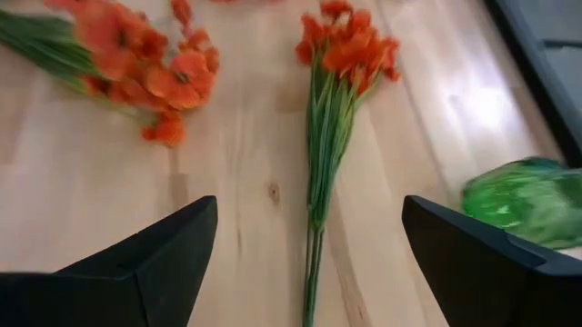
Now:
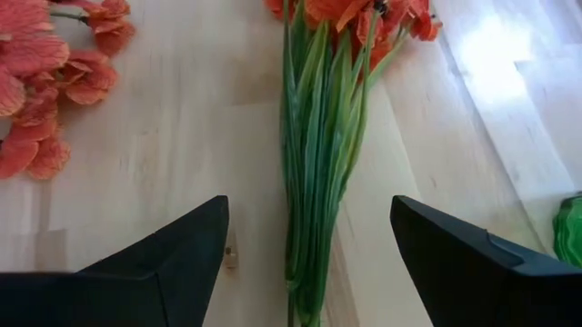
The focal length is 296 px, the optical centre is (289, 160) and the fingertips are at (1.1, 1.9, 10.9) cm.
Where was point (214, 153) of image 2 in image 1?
[267, 139]
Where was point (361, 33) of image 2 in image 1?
[352, 78]
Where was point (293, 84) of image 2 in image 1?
[315, 103]
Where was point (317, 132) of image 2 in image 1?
[327, 128]
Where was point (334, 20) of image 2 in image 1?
[338, 70]
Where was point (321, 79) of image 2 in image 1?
[332, 100]
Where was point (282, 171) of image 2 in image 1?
[306, 151]
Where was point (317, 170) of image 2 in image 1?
[326, 149]
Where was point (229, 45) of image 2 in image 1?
[275, 77]
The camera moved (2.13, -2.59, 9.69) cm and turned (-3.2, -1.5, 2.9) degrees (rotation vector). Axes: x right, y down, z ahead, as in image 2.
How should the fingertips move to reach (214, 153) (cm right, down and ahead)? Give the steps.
Match in image 1: (267, 139)
Lens distortion: small
With the camera's turn undone = (267, 139) rotated by (3.2, 1.5, -2.9) degrees = (273, 123)
Parallax in x = 273 - 214 = 59 px
Pixels from centre = 273 - 289 = -16 px
Depth = (focal length * move right - pixels from centre * move ahead) / parallax = (296 * 2.13 - (-16) * 9.69) / 59 = (630.48 - (-155.04)) / 59 = 785.52 / 59 = 13.3 cm
Right of the camera = (x - centre x) * depth / focal length = (214 - 289) * 13.3 / 296 = -3.4 cm
Down from the camera = (y - centre y) * depth / focal length = (153 - 160) * 13.3 / 296 = -0.3 cm
From the fingertips = (right, down, depth) - fingertips = (-3.4, -0.3, 13.3) - (1.1, 1.9, 10.9) = (-4.5, -2.2, 2.4) cm
Is that point where the fingertips would close? no
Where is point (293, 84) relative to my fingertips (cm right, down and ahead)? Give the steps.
Match in image 1: (315, 103)
Lens distortion: small
With the camera's turn undone = (315, 103) rotated by (3.2, 1.5, -2.9) degrees = (320, 84)
Parallax in x = 320 - 293 = 27 px
Pixels from centre = 320 - 289 = 31 px
Depth = (focal length * move right - pixels from centre * move ahead) / parallax = (296 * 2.13 - 31 * 9.69) / 27 = (630.48 - 300.39) / 27 = 330.09 / 27 = 12.2 cm
Right of the camera = (x - centre x) * depth / focal length = (293 - 289) * 12.2 / 296 = 0.2 cm
Down from the camera = (y - centre y) * depth / focal length = (84 - 160) * 12.2 / 296 = -3.1 cm
From the fingertips = (right, down, depth) - fingertips = (0.2, -3.1, 12.2) - (1.1, 1.9, 10.9) = (-0.9, -5.0, 1.3) cm
Is that point where the fingertips would close? no
